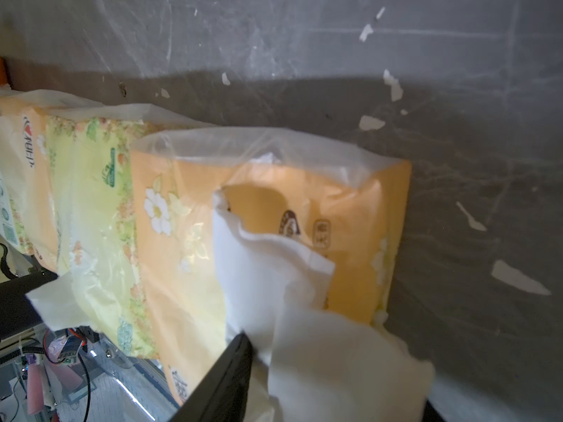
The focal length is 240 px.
**i need the depth for the surface at (479, 122)
Round it. Use a full sentence.**
In this image, the depth of the surface at (479, 122) is roughly 0.07 m.

**Of the surface at (54, 253) and the surface at (453, 33), is the latter farther from the camera? True or false?**
false

**Which is at less depth: the surface at (151, 318) or the surface at (499, 81)? Use a full sentence.**
Looking at the surface at (151, 318) and the surface at (499, 81), what sits nearer the lens is the surface at (499, 81).

